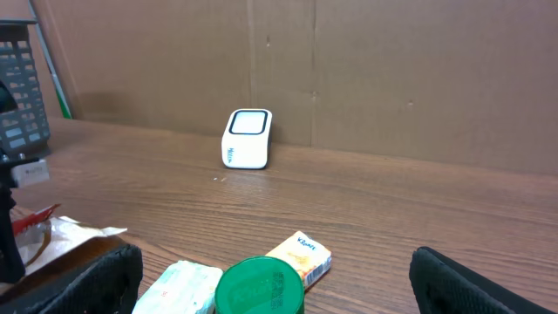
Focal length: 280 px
Operator: What lateral offset do the fingertips have to make up to be aligned with the green-lidded jar? I need it in cm.
Robot: 1.2 cm left.
Operator: How far away does the green-lidded jar sit from the point where this was shot? I need it in cm.
Robot: The camera is 20.6 cm from the green-lidded jar.
Operator: For the tool to point directly at the green-lidded jar, does it move up or down in the camera picture?
Robot: Shift down.
